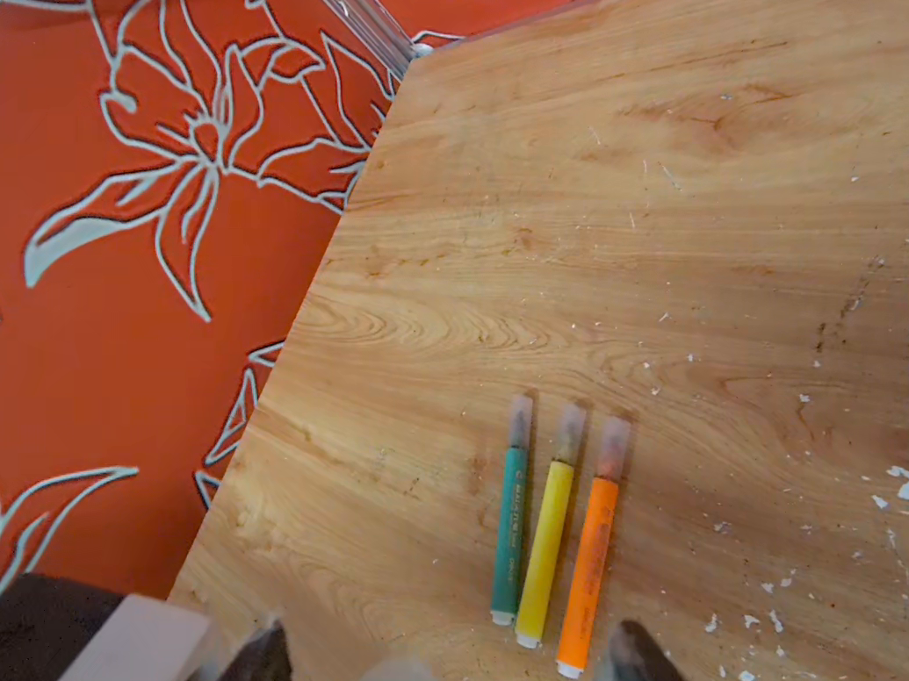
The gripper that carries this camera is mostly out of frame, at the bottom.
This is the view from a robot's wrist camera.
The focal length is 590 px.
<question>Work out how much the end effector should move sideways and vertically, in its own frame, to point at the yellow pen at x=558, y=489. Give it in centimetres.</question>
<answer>Go 7.0 centimetres right and 16.1 centimetres down.</answer>
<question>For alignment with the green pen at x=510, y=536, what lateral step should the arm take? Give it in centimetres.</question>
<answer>For the green pen at x=510, y=536: 4.2 centimetres right.</answer>
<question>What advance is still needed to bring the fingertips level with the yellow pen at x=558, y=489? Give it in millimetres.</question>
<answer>214 millimetres along the approach axis.</answer>
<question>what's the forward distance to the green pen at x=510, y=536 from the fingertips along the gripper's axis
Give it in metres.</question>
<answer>0.208 metres forward.</answer>
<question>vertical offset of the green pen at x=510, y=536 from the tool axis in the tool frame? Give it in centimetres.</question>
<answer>It's 19.2 centimetres down.</answer>
